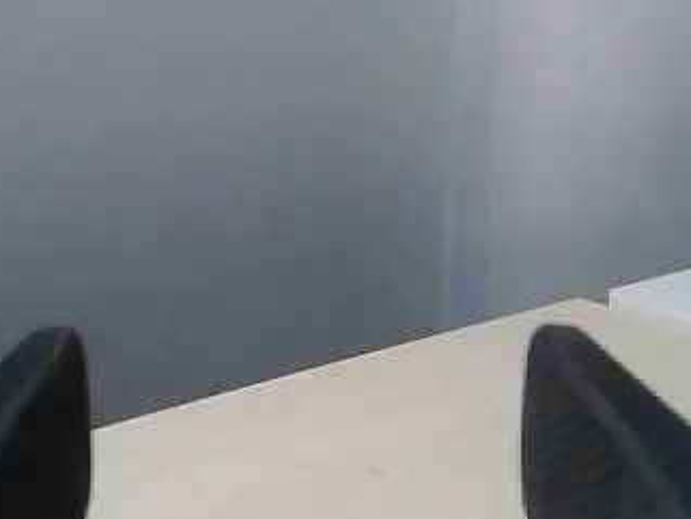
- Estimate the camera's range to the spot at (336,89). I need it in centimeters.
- Around 119 cm.
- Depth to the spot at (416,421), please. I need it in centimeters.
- The spot at (416,421) sits about 81 cm away.
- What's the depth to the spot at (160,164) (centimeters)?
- Close to 106 cm.
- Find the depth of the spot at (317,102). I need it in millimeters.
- Roughly 1171 mm.
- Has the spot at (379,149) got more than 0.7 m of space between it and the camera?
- yes
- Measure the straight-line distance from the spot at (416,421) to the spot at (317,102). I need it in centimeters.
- I'd say 47 cm.
